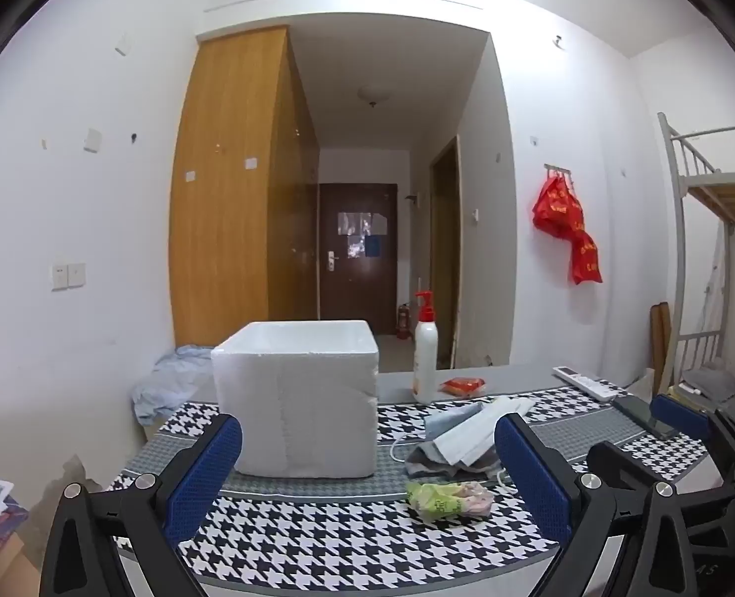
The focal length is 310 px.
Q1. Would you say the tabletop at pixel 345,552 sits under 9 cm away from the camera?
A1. no

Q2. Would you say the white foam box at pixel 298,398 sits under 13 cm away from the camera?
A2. no

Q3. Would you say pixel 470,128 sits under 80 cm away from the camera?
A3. no

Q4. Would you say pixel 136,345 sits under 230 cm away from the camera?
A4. yes

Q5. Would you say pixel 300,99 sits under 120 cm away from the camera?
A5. no

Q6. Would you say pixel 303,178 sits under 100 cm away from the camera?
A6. no

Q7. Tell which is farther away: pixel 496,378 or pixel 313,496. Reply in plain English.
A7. Pixel 496,378 is the more distant one.

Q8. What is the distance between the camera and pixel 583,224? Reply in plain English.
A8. It's roughly 133.2 cm from the lens.

